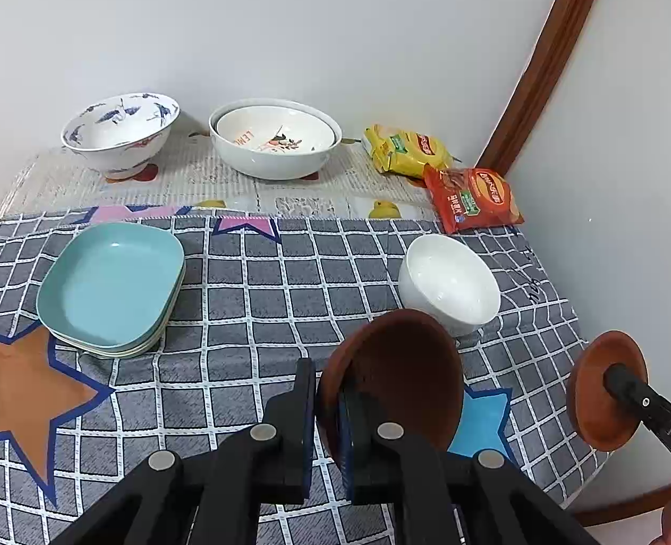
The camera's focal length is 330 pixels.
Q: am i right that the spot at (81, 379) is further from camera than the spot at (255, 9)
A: no
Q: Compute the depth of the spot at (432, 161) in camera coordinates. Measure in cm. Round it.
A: about 55 cm
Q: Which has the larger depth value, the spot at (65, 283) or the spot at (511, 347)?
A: the spot at (511, 347)
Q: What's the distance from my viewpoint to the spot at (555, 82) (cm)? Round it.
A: about 51 cm
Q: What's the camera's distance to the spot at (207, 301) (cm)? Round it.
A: about 31 cm
